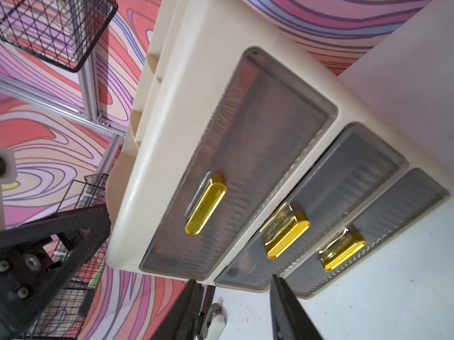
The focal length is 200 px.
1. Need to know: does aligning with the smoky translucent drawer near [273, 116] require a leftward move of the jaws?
No.
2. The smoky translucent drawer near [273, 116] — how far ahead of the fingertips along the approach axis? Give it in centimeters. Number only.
5.5
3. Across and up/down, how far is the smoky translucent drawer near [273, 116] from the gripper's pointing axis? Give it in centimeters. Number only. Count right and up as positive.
(2.0, 6.4)
